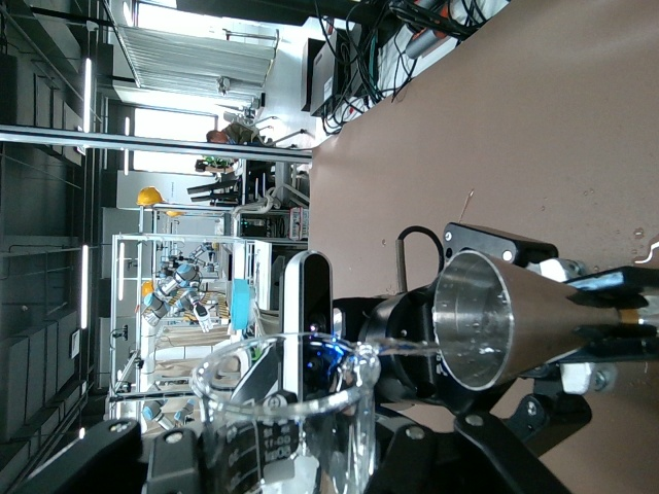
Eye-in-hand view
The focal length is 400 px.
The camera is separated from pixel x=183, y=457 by 0.096 meters.
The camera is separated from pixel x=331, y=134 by 1.209 meters.
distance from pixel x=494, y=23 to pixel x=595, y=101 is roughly 0.215 meters
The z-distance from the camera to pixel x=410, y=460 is 0.099 meters.
